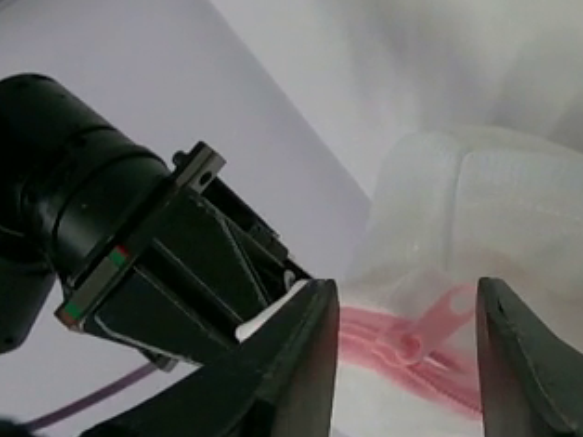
Depth-wise, pixel (69,162) or pixel (199,73): which comes first?
Answer: pixel (69,162)
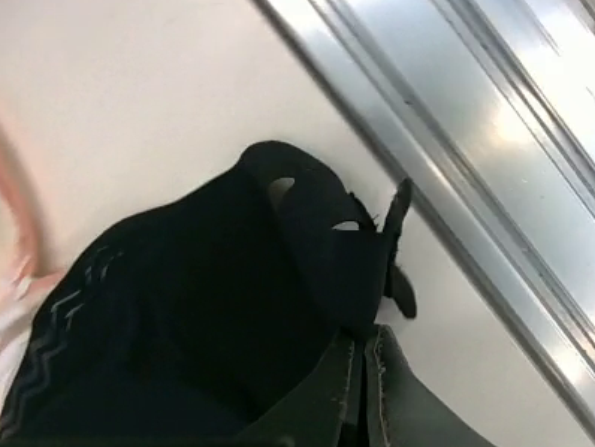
Depth-wise, pixel (477,398) or pixel (559,21): which comes first?
Answer: pixel (559,21)
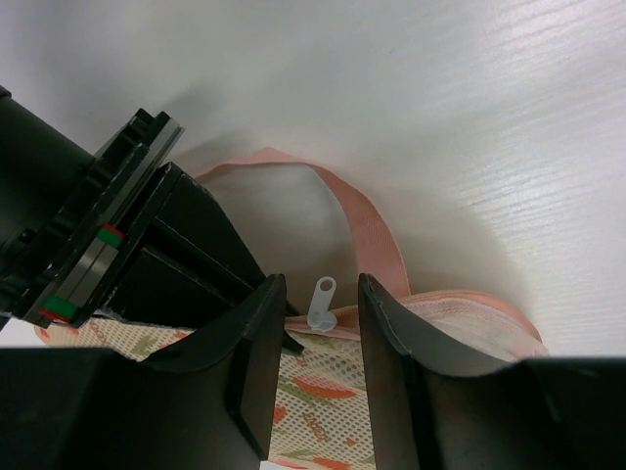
Depth-wise, pixel (111,244) or pixel (479,291): which comes first?
Answer: pixel (111,244)
